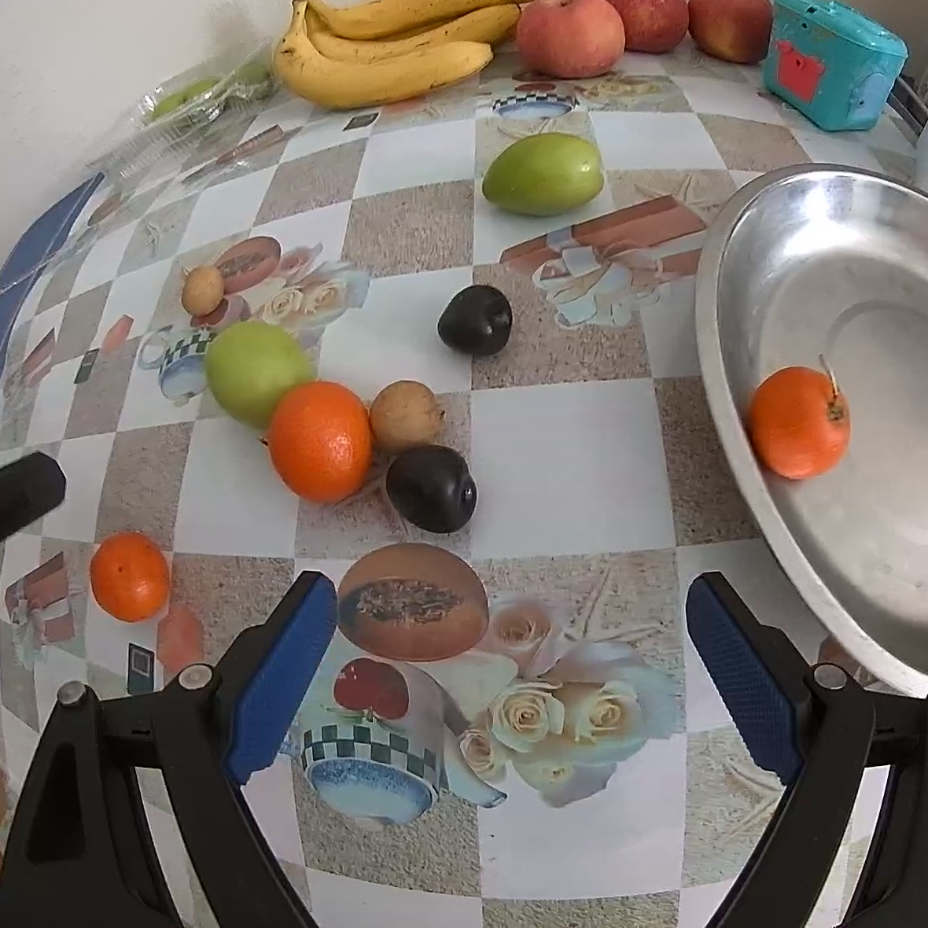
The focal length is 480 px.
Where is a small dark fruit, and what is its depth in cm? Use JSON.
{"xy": [473, 325], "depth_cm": 16.3}
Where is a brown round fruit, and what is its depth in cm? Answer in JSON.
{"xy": [407, 418], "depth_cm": 14.8}
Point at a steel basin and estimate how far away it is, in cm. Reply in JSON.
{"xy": [914, 308], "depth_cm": 16.4}
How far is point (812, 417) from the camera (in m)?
0.124
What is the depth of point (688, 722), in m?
0.124
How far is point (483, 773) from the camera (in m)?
0.126
